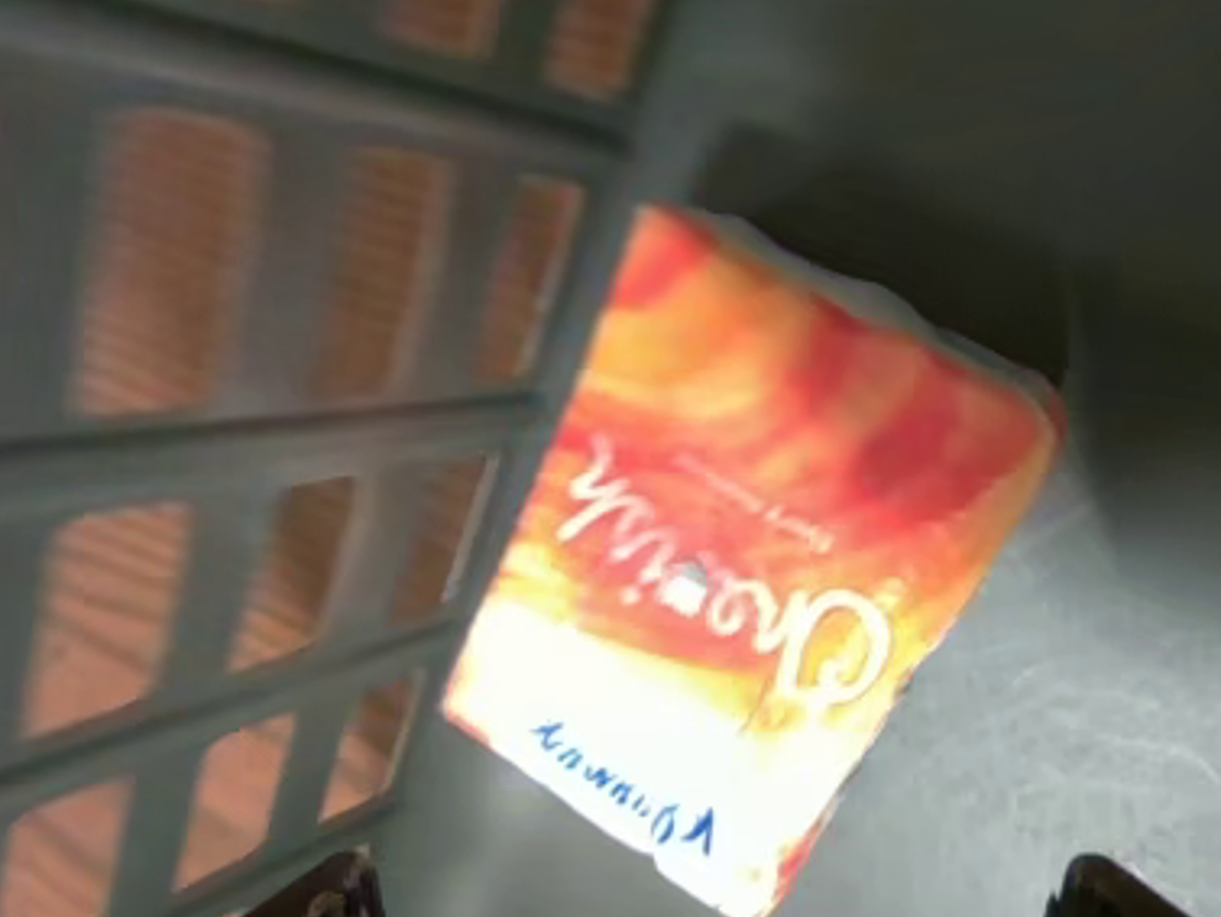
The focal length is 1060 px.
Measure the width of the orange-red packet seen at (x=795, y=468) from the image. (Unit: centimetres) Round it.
5
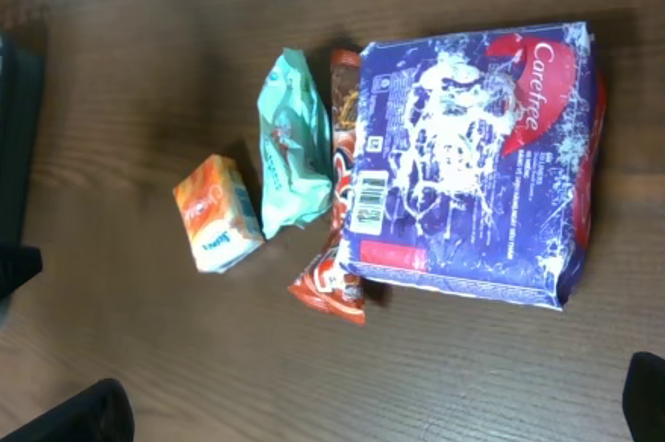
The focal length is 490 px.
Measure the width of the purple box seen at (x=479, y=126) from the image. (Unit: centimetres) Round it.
11
